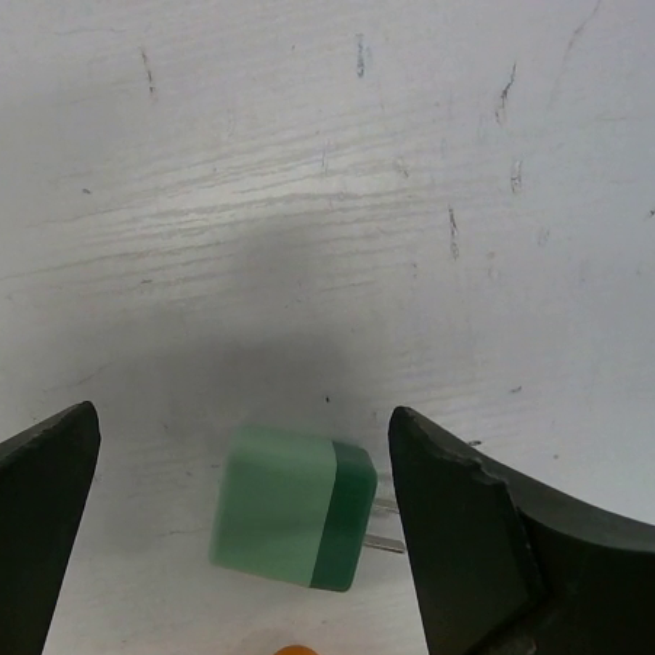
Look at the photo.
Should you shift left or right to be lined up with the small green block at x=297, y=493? That's right.
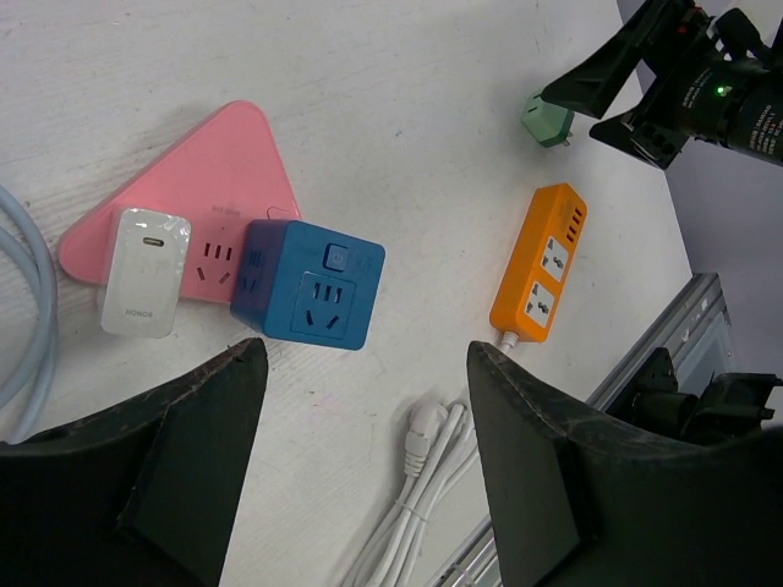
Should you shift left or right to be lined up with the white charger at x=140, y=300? That's left.
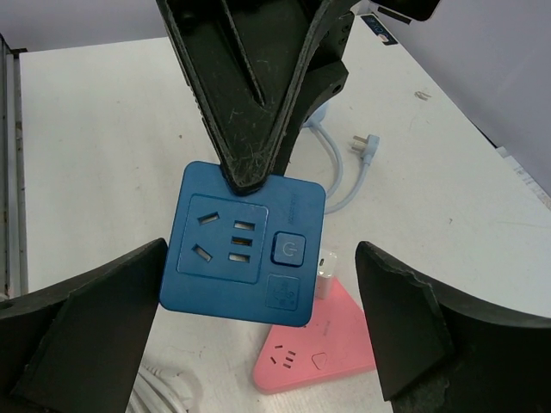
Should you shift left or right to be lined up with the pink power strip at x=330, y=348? That's right.
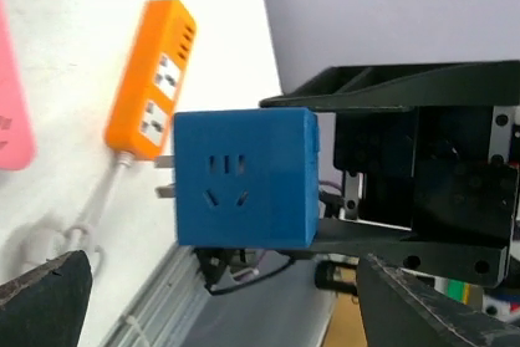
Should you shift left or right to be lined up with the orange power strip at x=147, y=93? That's left.
